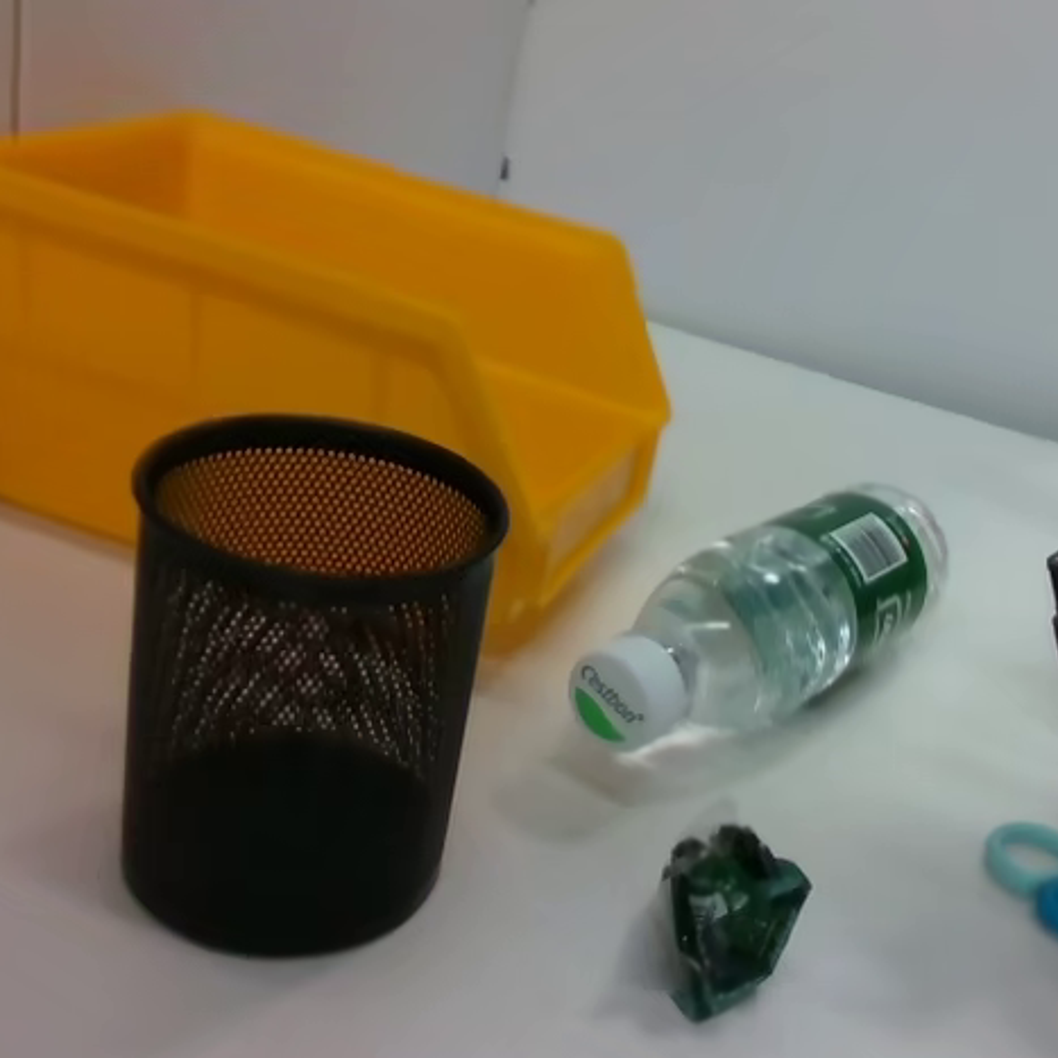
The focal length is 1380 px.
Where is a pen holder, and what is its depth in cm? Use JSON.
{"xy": [311, 683], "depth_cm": 29.8}
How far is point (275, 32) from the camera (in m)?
0.588
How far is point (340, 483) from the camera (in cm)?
35.2
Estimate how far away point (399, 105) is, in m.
0.714
